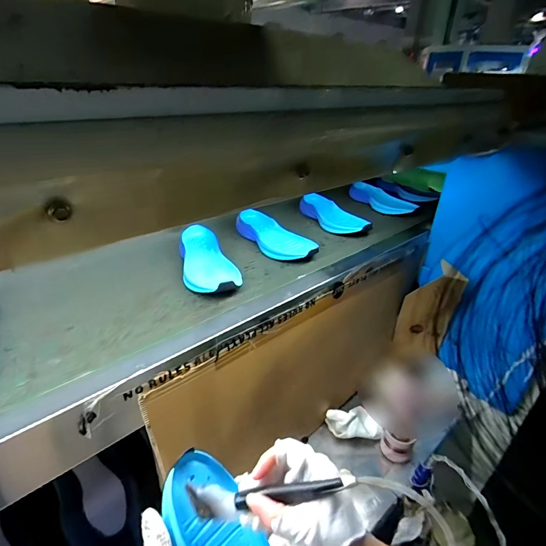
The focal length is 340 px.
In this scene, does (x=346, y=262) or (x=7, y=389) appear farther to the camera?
(x=346, y=262)

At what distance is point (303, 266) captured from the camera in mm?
684

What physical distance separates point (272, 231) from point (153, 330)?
383mm

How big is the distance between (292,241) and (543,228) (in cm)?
46.1

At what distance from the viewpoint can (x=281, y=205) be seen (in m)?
0.998

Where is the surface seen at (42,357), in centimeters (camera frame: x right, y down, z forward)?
(-30.2, 11.0, 45.0)

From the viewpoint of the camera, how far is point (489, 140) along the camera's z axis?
0.656m

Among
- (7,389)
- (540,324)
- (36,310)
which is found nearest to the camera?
(7,389)

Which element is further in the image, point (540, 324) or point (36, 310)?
point (540, 324)

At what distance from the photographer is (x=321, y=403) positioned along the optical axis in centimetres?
83.8

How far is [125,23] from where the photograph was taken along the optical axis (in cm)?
41.6

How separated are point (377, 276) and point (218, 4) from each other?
2.081 ft

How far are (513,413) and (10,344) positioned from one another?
115.5 cm

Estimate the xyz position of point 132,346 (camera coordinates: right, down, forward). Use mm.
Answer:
(-194, 101, 475)

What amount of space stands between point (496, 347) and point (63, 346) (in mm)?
997

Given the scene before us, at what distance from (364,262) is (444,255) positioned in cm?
29.0

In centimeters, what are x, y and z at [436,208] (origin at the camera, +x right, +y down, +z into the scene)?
(42.0, -16.7, 88.6)

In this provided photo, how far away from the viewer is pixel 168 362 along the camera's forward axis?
46.1 centimetres

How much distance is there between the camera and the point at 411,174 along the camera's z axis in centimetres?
95.4

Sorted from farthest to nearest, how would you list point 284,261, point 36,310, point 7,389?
1. point 284,261
2. point 36,310
3. point 7,389

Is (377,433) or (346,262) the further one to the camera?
(377,433)

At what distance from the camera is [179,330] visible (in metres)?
0.510

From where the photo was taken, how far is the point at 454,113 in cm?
60.8
